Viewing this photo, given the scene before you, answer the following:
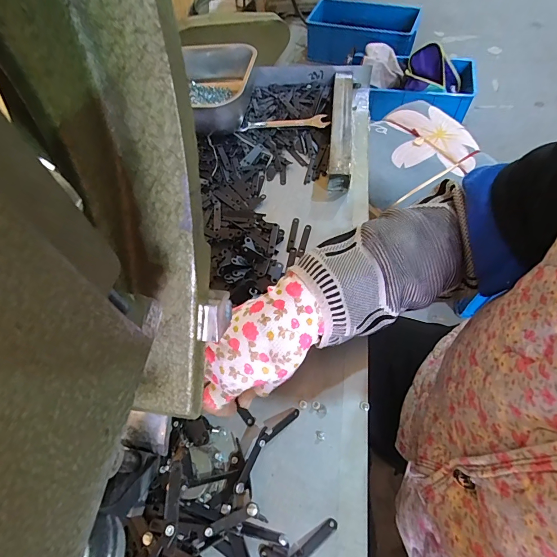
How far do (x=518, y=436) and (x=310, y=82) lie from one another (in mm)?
582

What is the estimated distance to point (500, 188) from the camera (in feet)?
0.933

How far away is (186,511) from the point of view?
0.295m

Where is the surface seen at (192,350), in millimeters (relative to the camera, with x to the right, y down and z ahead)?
(-42, 34, 171)

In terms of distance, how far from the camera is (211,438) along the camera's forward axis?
0.333 metres

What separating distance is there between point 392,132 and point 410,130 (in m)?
0.047

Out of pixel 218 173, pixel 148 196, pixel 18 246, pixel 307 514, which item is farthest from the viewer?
pixel 218 173

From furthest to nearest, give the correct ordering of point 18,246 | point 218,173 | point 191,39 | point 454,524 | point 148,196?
1. point 191,39
2. point 218,173
3. point 454,524
4. point 148,196
5. point 18,246

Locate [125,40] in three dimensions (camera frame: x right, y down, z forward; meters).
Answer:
(-0.049, -0.077, 0.112)

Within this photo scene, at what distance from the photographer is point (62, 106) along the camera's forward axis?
0.110 m

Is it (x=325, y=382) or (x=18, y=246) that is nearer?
(x=18, y=246)

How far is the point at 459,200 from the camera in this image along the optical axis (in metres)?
0.327

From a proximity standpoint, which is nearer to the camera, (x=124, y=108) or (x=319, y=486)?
(x=124, y=108)

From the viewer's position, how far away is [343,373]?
358 millimetres

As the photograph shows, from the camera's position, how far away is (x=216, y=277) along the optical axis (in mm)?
412

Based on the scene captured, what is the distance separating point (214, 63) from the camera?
1.970 feet

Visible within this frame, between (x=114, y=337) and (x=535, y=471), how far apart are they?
244 millimetres

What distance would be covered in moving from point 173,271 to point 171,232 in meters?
0.018

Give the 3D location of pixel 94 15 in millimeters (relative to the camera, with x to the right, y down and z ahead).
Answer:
(-57, -82, 108)

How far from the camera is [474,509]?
0.261 meters

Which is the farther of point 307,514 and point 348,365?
point 348,365

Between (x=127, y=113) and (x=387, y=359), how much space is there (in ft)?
1.682

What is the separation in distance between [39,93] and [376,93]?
5.745 ft
